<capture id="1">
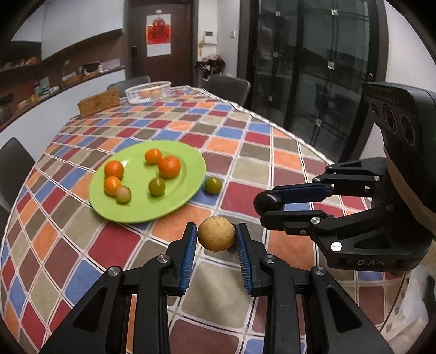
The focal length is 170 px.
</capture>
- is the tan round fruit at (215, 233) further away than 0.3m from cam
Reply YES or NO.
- NO.
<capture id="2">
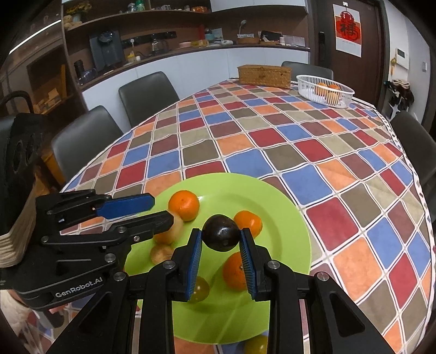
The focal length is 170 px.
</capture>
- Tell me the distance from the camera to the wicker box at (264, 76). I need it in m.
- 0.6m.
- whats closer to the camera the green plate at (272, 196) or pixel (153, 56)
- The green plate at (272, 196).
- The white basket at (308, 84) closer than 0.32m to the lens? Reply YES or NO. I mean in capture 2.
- NO.
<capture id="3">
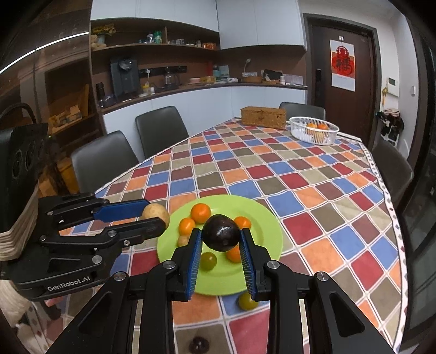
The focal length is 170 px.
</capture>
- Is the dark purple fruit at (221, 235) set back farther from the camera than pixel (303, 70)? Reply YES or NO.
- NO.
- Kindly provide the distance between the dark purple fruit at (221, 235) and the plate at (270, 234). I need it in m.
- 0.2m.
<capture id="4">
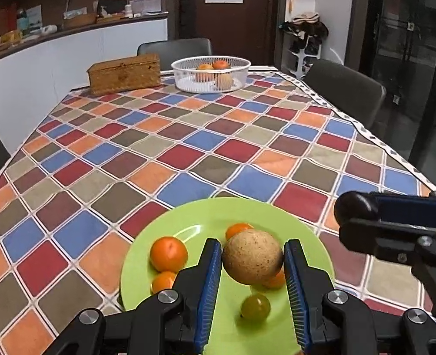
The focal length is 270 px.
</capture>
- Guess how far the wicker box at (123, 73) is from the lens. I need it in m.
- 0.8m.
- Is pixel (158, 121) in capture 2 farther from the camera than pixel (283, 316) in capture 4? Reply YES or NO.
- YES.
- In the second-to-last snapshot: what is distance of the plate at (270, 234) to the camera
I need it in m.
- 0.3m.
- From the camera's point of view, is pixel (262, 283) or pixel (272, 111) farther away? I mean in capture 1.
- Pixel (272, 111).
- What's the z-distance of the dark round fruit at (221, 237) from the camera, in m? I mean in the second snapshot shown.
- 0.1m.
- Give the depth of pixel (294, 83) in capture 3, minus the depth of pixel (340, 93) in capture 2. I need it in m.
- 1.2m.
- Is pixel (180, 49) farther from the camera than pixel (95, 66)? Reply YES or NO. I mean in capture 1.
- YES.
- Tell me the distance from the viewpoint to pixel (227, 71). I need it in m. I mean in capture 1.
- 1.8m.
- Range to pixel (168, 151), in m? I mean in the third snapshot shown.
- 0.7m.
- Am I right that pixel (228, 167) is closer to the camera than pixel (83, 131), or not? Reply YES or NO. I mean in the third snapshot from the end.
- YES.
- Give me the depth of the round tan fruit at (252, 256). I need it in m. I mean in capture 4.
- 0.1m.
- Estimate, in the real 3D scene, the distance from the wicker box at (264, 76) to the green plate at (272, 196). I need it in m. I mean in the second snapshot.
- 0.7m.
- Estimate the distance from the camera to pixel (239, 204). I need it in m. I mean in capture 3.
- 0.3m.
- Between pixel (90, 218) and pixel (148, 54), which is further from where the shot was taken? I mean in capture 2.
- Pixel (148, 54).
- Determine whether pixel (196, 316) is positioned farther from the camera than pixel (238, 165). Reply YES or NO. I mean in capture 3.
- NO.
